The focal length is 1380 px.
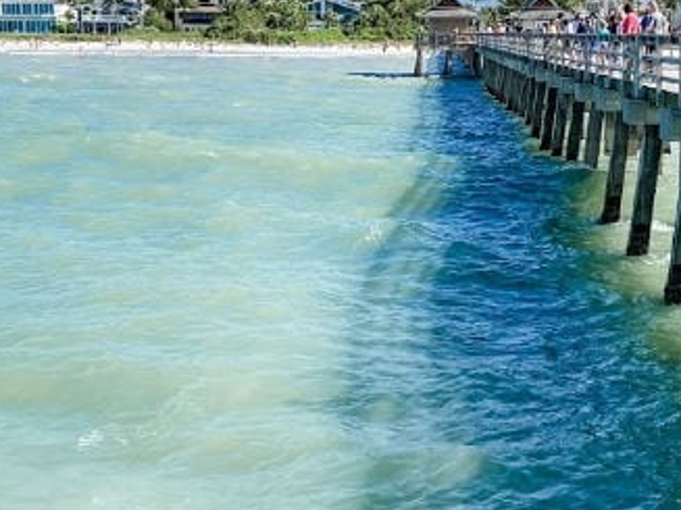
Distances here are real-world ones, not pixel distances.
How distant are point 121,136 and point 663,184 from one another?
20027 millimetres

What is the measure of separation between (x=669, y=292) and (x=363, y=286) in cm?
440

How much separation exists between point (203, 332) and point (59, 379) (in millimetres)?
2380

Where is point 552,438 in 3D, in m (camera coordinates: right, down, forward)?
(1.81, 1.56, 11.73)

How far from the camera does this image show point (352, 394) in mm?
13353

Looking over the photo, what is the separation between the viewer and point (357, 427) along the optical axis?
12218mm

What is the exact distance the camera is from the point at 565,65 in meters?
30.6

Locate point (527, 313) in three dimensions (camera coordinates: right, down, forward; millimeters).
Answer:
(2277, 713, 16752)

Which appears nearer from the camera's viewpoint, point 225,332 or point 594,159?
point 225,332

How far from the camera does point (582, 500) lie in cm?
1026

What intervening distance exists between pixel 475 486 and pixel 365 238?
1295 centimetres

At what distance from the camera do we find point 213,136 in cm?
4623

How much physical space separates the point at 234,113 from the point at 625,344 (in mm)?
45189

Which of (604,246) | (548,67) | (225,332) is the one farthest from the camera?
(548,67)

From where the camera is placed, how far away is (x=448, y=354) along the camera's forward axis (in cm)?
1483

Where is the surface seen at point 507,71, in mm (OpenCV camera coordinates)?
(6673, -7365, 55086)

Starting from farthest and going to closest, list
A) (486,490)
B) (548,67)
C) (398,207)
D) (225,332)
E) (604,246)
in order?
(548,67) → (398,207) → (604,246) → (225,332) → (486,490)

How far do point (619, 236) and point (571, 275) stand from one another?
3351mm

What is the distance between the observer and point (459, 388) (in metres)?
13.5

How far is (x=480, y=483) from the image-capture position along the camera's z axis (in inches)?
420

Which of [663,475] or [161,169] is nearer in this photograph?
[663,475]

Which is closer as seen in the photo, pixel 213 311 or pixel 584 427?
pixel 584 427

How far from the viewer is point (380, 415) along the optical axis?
12.6m
